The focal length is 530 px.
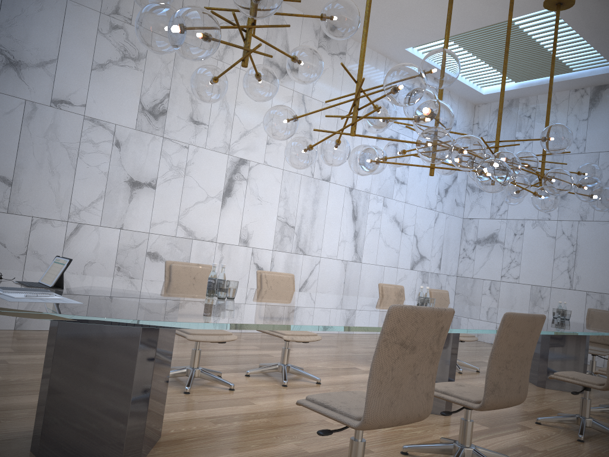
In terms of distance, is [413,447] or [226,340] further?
[226,340]

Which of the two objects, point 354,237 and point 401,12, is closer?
point 401,12

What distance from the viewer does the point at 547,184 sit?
5.25m

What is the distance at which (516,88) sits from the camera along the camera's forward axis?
33.7 feet

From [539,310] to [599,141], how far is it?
3257 mm

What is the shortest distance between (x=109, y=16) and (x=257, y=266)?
383cm

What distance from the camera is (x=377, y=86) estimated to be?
160 inches

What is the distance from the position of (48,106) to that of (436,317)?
17.1 ft

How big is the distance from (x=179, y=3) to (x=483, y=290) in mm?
7778

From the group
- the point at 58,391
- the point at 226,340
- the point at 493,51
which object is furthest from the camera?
the point at 493,51

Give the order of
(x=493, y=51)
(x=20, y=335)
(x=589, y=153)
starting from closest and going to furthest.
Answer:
1. (x=20, y=335)
2. (x=493, y=51)
3. (x=589, y=153)

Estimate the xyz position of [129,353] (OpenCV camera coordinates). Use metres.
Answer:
(-0.88, 0.63, 2.65)

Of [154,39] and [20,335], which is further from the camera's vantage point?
[20,335]

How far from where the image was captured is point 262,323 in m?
2.33

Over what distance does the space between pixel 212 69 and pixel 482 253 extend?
8436mm

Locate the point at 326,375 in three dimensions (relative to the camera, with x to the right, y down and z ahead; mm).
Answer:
(231, 1520, 5468)

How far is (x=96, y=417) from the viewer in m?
2.63

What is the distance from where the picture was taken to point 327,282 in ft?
28.8

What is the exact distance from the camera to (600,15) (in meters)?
7.25

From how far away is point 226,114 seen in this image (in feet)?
24.3

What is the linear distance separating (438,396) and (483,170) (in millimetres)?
1890

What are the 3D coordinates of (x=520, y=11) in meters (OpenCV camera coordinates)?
(3.03, -3.05, 7.39)

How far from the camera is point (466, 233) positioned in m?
11.2
